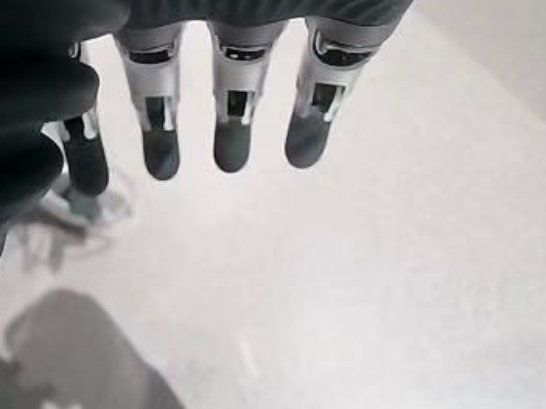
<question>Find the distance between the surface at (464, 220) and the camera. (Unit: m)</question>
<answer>Around 0.640 meters.</answer>
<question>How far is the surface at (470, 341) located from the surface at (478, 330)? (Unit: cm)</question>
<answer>About 1.6 centimeters.</answer>
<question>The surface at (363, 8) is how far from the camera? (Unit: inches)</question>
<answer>Somewhere near 3.5 inches.</answer>
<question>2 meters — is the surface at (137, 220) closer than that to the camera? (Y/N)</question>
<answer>Y.</answer>
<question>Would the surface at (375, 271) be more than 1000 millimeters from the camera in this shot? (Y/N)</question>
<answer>N.</answer>
